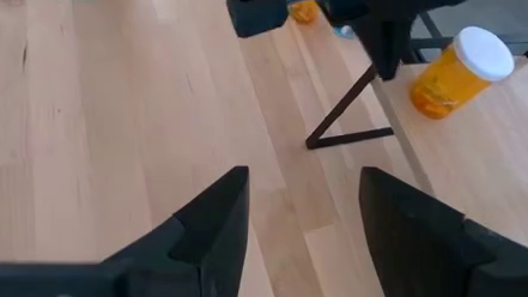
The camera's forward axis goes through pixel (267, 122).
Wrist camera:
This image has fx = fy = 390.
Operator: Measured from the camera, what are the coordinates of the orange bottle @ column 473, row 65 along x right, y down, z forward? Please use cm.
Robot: (14.2, -3.7, 26.6)
